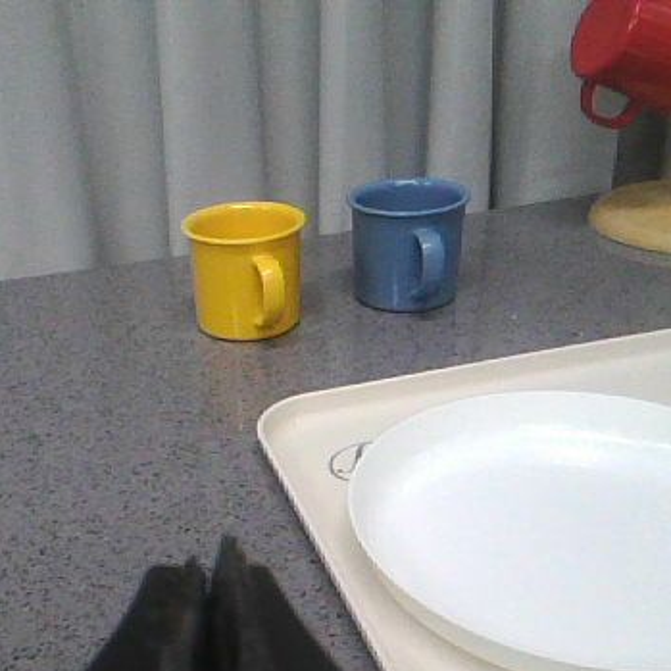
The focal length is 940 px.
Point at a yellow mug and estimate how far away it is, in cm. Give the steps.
Pixel: (239, 306)
Endpoints: (193, 271), (298, 271)
Size in the image = 298 - 193 = 105 px
True size ~ 6.6 cm
Distance = focal length * true size / size in the image = 940 * 6.6 / 105 = 59.1 cm
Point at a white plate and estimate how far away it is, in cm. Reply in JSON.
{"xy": [602, 543], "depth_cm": 38.9}
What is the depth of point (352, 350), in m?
0.576
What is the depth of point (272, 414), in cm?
48.5
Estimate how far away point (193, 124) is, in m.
0.710
